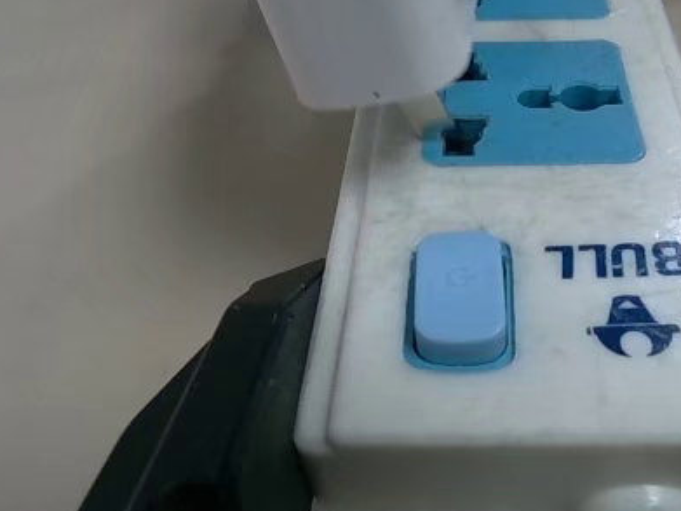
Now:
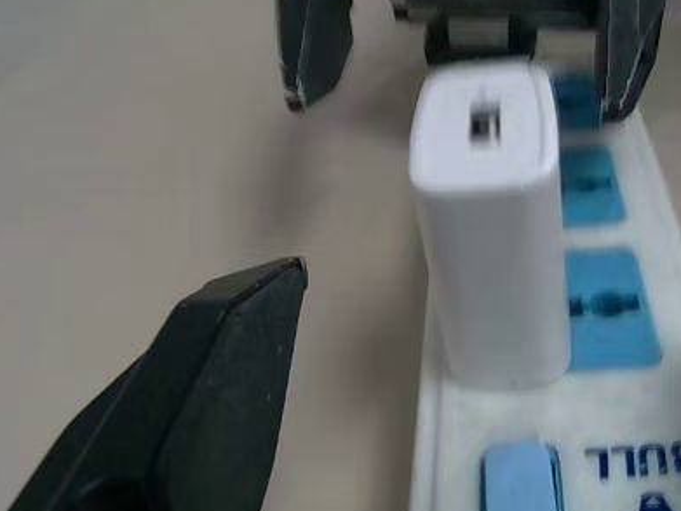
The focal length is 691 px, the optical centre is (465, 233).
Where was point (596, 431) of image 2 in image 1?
[560, 227]
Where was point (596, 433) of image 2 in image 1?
[560, 229]
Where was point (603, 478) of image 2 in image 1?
[566, 278]
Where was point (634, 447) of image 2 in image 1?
[607, 246]
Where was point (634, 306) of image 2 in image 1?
[614, 101]
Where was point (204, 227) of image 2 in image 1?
[111, 38]
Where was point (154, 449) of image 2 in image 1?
on the gripper
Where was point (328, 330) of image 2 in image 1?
[248, 146]
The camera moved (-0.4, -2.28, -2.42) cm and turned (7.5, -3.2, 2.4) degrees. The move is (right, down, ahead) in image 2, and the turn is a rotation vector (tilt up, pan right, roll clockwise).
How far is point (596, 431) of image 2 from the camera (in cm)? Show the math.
In image 1: (560, 227)
Lens distortion: small
Corrected for the turn = (560, 227) rotated by (-7.5, 3.2, -2.4) degrees = (602, 313)
Shift in y = 313 - 431 = -118 px
Pixels from centre = 313 - 233 = 80 px
Depth = (focal length · move down - pixels from centre · move ahead) / shift = (691 · (-2.28) - 80 · (-2.42)) / (-118) = (-1575.48 - (-193.6)) / (-118) = -1381.88 / (-118) = 11.7 cm
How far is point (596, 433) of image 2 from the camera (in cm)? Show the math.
In image 1: (560, 229)
Lens distortion: small
Corrected for the turn = (560, 229) rotated by (-7.5, 3.2, -2.4) degrees = (602, 315)
Shift in y = 315 - 433 = -118 px
Pixels from centre = 315 - 233 = 82 px
Depth = (focal length · move down - pixels from centre · move ahead) / shift = (691 · (-2.28) - 82 · (-2.42)) / (-118) = (-1575.48 - (-198.44)) / (-118) = -1377.04 / (-118) = 11.7 cm
